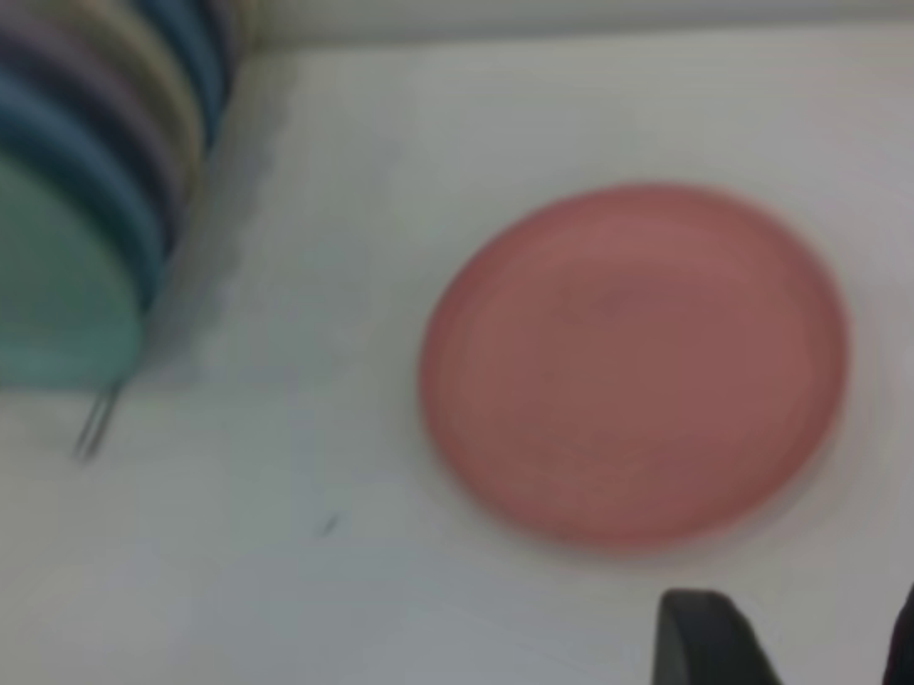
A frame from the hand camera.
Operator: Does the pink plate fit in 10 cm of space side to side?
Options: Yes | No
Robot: No
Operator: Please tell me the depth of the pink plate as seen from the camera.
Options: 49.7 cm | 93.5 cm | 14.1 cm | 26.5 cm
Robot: 49.7 cm
